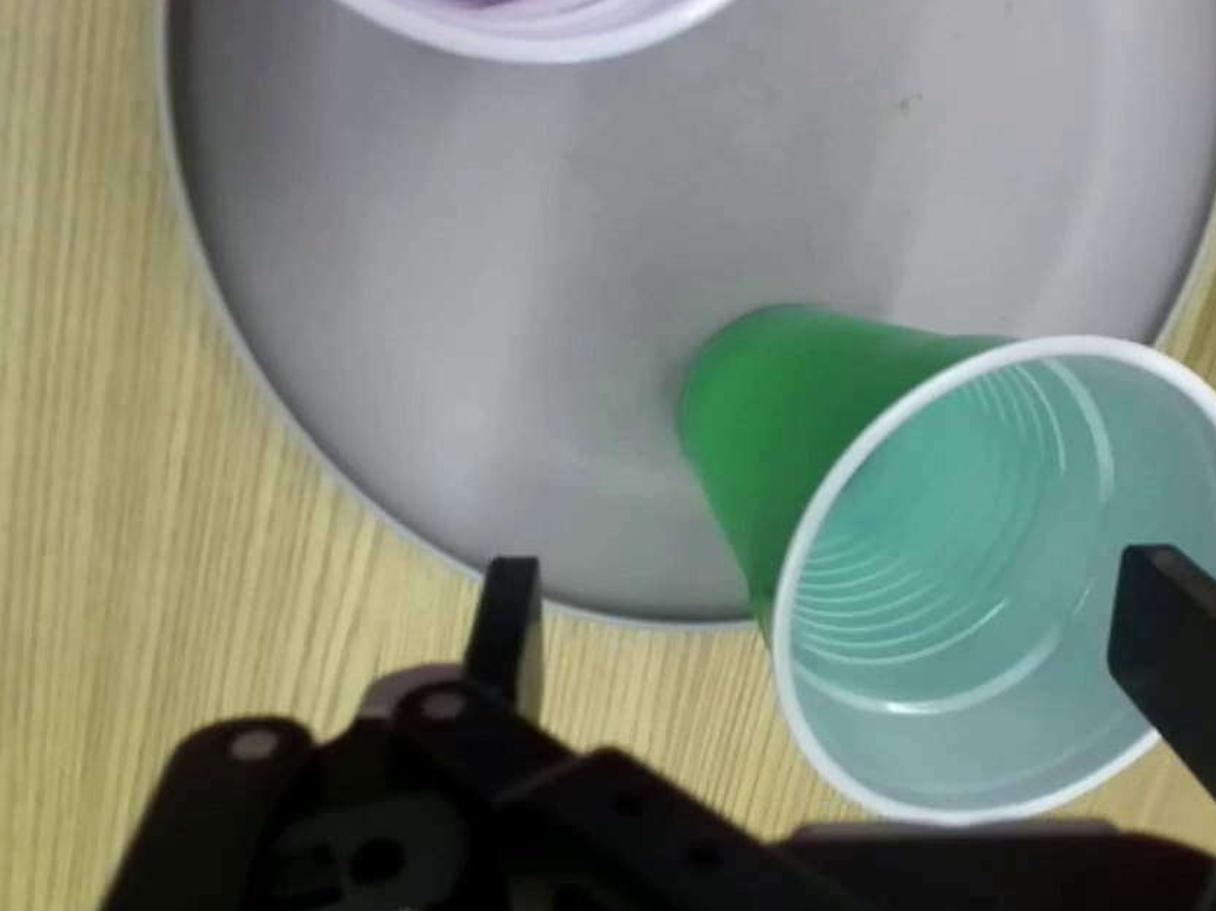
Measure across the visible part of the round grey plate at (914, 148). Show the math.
Physical span ≈ 25.6 cm
Edges: (219, 292), (1178, 292)
Span in pixels = 1178 - 219 = 959 px
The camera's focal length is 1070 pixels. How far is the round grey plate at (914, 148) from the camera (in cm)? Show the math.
Depth = focal length * physical span / span in pixels = 1070 * 25.6 / 959 = 28.6 cm
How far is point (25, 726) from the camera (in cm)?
27.8
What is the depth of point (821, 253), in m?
0.28
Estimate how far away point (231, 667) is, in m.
0.28
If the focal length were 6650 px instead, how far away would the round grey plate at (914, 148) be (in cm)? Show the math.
Depth = focal length * physical span / span in pixels = 6650 * 25.6 / 959 = 177.5 cm
